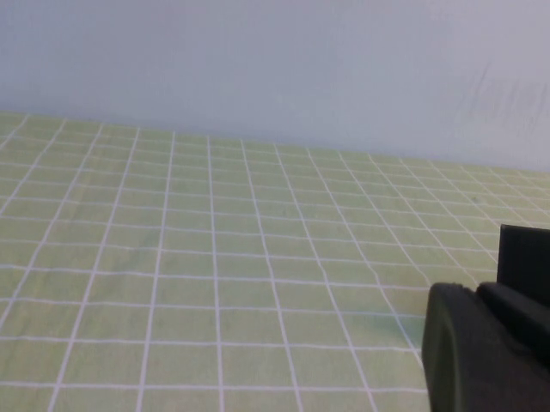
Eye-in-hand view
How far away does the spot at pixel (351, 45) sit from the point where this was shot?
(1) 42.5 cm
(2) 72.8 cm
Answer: (2)
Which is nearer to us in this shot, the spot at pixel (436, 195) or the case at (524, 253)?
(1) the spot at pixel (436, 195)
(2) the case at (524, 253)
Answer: (2)
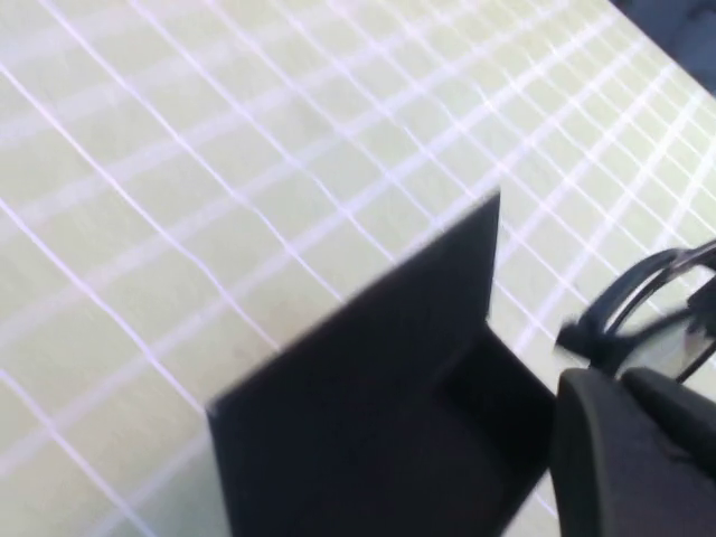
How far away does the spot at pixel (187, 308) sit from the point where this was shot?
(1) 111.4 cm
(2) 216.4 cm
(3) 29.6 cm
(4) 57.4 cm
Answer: (3)
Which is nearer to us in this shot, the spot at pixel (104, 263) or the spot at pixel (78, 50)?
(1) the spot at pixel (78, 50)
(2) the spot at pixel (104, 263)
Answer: (2)
